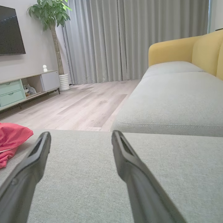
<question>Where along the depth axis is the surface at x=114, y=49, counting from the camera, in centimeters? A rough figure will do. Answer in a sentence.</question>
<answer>The distance between the lens and the surface at x=114, y=49 is 358 cm.</answer>
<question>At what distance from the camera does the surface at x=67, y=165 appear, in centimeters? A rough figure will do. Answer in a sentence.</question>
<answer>The camera sees the surface at x=67, y=165 at a depth of 31 cm.</answer>
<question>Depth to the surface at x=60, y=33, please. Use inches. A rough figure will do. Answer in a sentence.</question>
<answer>The camera is separated from the surface at x=60, y=33 by 145 in.</answer>
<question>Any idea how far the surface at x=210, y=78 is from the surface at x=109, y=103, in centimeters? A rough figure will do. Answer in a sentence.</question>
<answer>The Euclidean distance from the surface at x=210, y=78 to the surface at x=109, y=103 measures 116 cm.</answer>
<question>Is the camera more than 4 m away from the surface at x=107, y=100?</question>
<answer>No.</answer>
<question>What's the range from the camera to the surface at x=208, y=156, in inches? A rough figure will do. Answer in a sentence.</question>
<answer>The surface at x=208, y=156 has a depth from the camera of 13 in.</answer>
